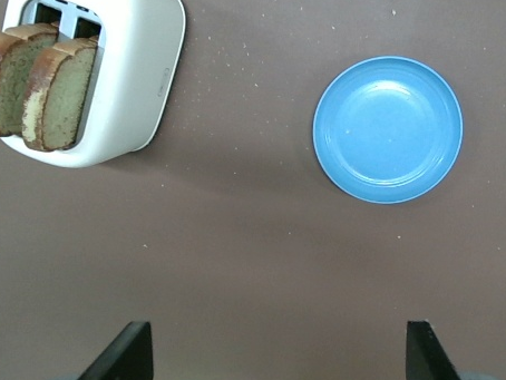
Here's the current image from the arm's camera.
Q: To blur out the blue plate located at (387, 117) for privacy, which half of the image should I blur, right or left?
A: right
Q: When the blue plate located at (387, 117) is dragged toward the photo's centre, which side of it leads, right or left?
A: left
